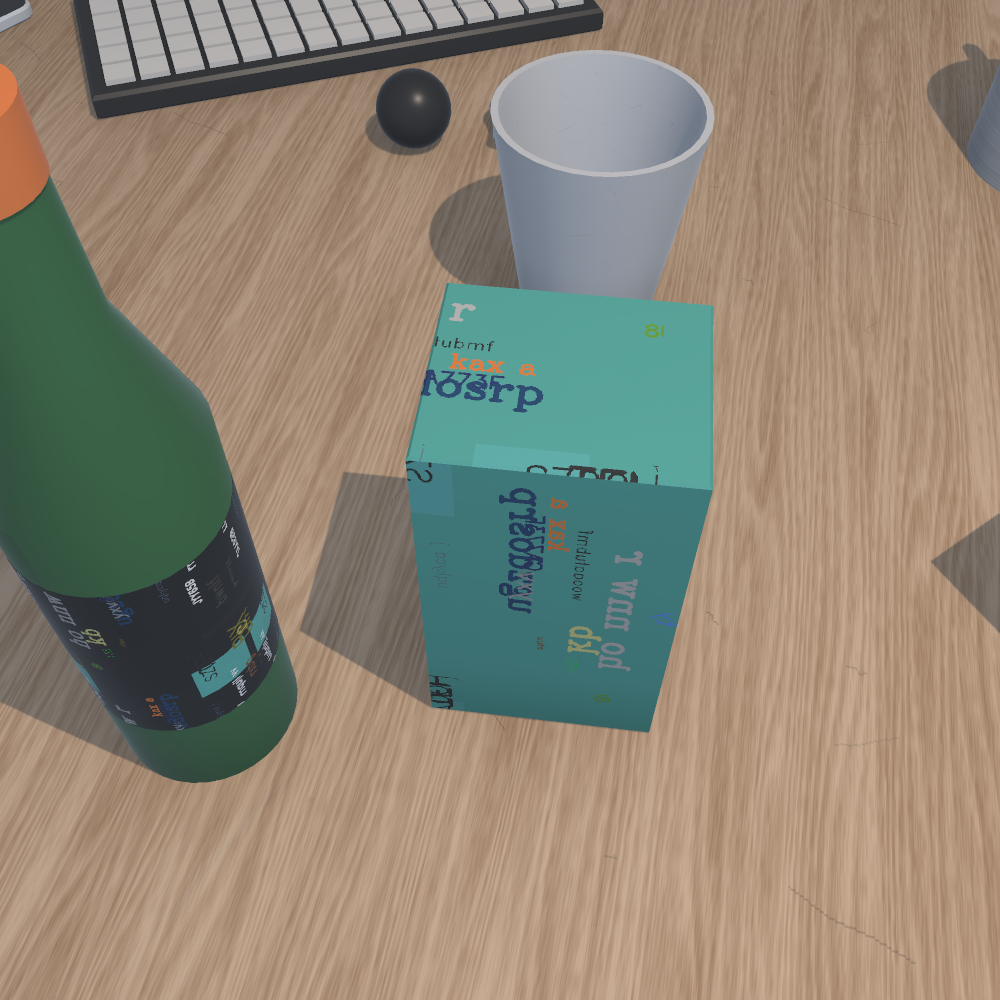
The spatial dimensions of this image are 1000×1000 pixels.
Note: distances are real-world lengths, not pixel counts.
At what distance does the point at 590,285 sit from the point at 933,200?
0.704 ft

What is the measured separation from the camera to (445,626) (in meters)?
0.321

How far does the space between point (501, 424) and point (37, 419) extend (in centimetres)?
10.7

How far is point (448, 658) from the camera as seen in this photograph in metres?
0.337

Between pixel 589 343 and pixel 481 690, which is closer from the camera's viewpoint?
pixel 589 343

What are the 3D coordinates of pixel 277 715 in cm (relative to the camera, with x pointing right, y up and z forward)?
(-7.4, -7.2, 34.9)

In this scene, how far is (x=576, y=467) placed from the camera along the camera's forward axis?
0.257 meters

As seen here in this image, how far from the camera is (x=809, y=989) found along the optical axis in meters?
0.312

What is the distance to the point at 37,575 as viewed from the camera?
25.5 centimetres

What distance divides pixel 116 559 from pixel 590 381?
12.6 centimetres

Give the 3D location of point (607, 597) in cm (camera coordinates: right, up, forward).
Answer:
(3.0, -2.8, 29.7)

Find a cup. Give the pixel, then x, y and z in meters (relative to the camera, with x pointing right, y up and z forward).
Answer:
(597,133), at (0.044, 0.166, 0.476)

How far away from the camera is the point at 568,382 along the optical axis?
10.82 inches

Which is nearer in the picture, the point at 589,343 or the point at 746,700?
the point at 589,343

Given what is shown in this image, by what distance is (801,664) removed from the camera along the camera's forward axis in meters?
0.378

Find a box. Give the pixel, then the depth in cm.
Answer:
[559,499], 26.4 cm

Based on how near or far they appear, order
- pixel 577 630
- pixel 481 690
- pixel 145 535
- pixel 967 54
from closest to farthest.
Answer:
pixel 145 535 < pixel 577 630 < pixel 481 690 < pixel 967 54

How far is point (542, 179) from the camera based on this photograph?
409 millimetres

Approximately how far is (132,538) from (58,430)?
0.107ft
